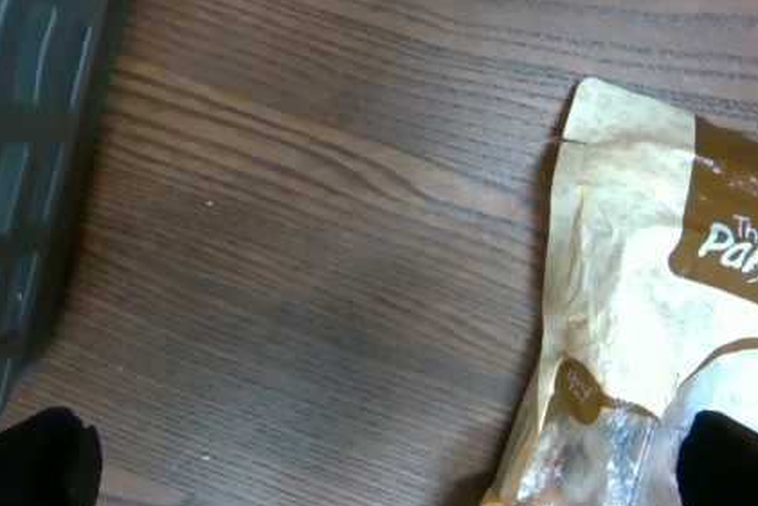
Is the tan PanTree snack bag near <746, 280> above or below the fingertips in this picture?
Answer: Above.
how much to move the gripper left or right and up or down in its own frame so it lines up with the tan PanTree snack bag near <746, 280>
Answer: 12.7 cm to the right / 2.6 cm down.
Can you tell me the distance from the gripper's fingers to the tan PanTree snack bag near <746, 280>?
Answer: 16.3 cm.
